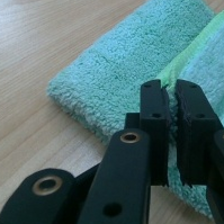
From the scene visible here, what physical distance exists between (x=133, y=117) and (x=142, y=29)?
0.085 metres

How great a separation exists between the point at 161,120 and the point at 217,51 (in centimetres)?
6.8

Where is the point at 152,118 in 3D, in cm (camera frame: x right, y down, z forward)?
(1.3, 0.2, 7.9)

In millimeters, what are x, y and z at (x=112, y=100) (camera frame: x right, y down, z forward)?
(1, -6, 134)

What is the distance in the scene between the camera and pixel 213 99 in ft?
0.394

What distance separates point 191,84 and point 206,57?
26 millimetres

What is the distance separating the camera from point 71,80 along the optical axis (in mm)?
146

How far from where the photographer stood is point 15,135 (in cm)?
15.4

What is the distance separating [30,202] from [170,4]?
6.05 inches

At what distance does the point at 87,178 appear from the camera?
0.240ft

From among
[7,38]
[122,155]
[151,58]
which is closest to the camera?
[122,155]

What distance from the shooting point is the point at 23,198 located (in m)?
0.058

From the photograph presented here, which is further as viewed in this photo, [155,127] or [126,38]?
[126,38]

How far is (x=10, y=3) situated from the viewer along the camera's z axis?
0.225 metres

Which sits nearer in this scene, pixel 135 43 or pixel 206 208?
pixel 206 208

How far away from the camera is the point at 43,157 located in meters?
0.146

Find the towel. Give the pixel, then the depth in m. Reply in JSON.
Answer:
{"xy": [206, 64], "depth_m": 0.113}

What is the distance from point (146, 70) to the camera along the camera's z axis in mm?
150
